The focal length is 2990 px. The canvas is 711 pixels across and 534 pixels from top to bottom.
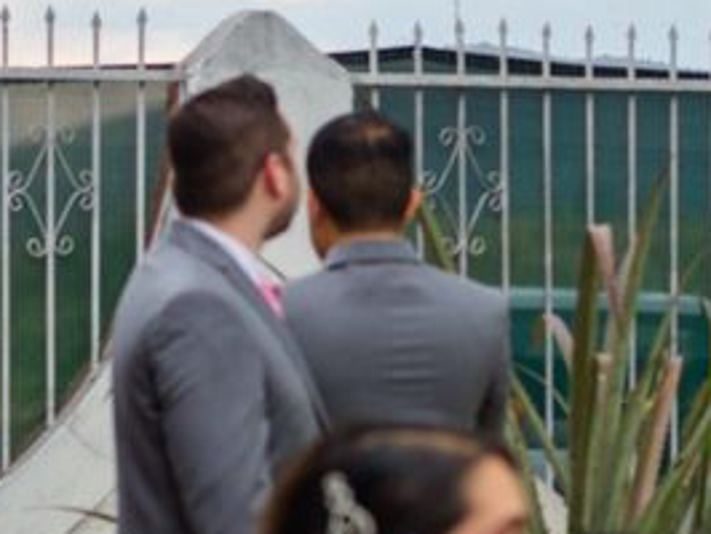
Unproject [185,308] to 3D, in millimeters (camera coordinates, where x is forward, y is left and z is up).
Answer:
(4579, 259, -63)

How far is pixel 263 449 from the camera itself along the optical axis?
180 inches

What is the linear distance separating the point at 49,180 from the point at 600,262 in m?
2.54

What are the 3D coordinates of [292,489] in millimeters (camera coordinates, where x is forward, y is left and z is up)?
(2969, 62, -221)

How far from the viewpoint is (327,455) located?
298cm

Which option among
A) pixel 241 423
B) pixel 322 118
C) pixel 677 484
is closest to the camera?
pixel 241 423

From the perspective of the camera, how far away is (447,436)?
10.1ft

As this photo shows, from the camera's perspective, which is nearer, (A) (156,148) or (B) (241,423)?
(B) (241,423)

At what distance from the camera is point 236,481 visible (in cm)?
452

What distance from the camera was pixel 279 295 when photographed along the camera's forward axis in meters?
5.09

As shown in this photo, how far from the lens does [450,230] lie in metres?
8.54

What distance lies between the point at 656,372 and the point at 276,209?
1633mm

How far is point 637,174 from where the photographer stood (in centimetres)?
878

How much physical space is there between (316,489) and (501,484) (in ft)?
0.67

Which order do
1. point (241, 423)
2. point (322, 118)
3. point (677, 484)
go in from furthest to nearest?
1. point (322, 118)
2. point (677, 484)
3. point (241, 423)

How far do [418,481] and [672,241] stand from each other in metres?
5.94

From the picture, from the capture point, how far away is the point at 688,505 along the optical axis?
20.1 feet

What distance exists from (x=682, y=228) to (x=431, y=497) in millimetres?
5985

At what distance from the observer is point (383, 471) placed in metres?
2.97

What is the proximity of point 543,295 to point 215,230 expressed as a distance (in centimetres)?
391

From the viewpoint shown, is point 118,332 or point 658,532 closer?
point 118,332

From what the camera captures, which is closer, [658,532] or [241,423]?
[241,423]

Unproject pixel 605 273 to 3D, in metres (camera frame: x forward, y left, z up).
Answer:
(6.07, -0.51, -0.01)
